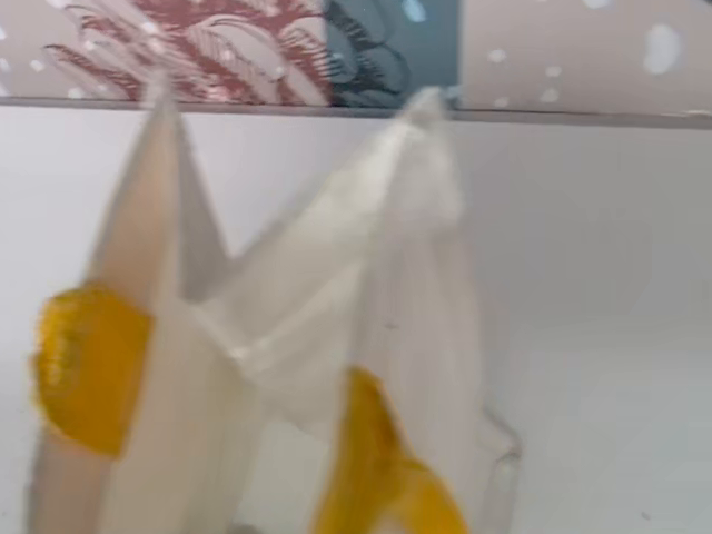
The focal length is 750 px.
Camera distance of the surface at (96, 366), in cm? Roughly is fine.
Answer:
18
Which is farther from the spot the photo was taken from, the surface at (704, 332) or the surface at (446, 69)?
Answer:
surface at (446, 69)
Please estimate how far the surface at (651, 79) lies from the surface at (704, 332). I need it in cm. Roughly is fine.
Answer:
17
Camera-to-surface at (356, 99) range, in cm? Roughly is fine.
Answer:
56
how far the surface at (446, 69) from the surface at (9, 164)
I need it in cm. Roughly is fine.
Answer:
32
